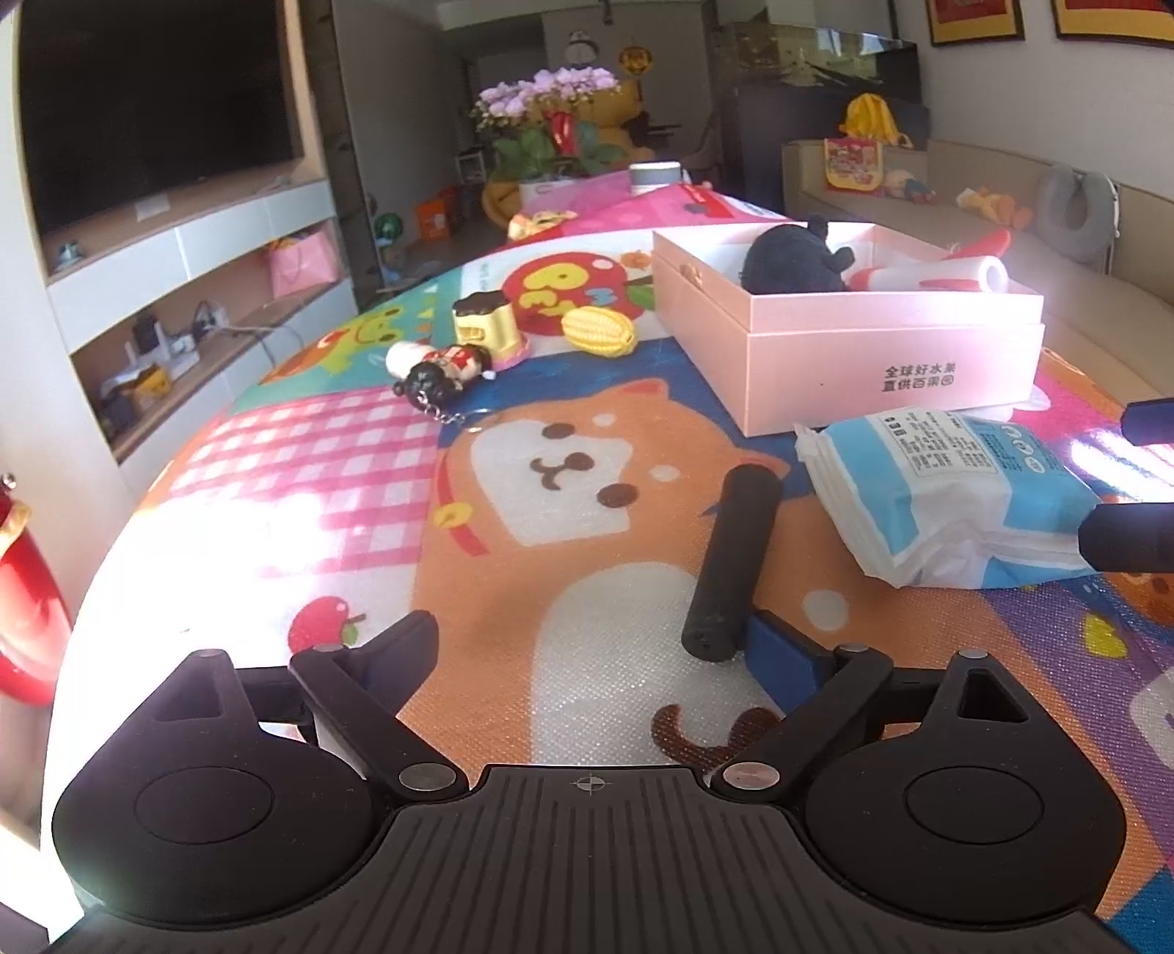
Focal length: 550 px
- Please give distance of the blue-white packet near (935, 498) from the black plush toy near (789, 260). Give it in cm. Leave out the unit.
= 23.8
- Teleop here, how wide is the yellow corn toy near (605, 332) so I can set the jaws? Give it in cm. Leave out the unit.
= 3.0
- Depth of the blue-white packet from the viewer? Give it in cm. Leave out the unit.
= 14.0
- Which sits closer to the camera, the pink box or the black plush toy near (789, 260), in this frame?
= pink box
